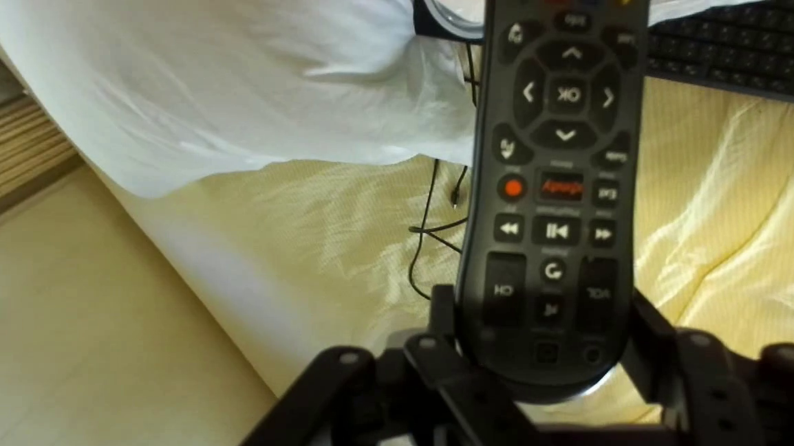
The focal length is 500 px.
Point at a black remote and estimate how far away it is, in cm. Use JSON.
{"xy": [558, 206], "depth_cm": 13.6}
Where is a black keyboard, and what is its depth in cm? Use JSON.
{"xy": [770, 54], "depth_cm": 49.2}
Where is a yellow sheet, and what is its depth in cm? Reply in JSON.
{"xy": [743, 206], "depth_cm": 61.1}
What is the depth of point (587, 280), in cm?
13.7
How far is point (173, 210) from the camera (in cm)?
99.0
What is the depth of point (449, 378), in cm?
10.3
